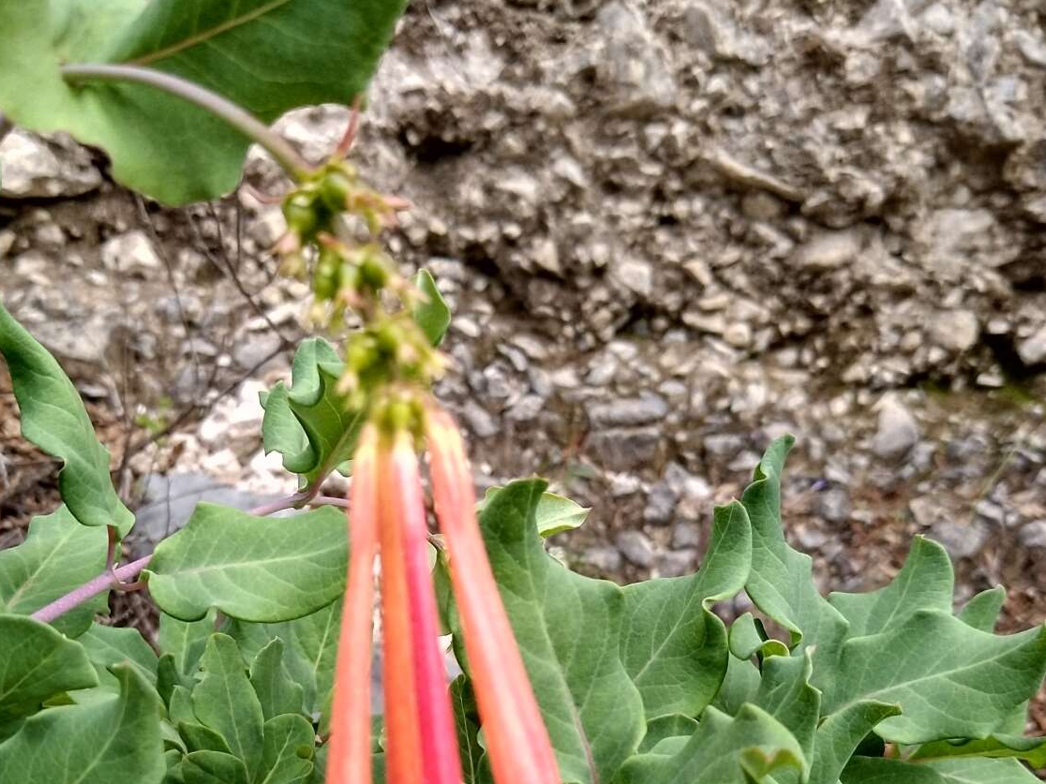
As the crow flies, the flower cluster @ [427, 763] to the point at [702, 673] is 5.8 cm.
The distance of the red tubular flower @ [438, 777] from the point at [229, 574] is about 5.2 cm.
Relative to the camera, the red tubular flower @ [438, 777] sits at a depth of 17.4 cm.
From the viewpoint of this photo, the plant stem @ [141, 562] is 22.5 cm away.
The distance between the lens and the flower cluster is 17.5 cm.
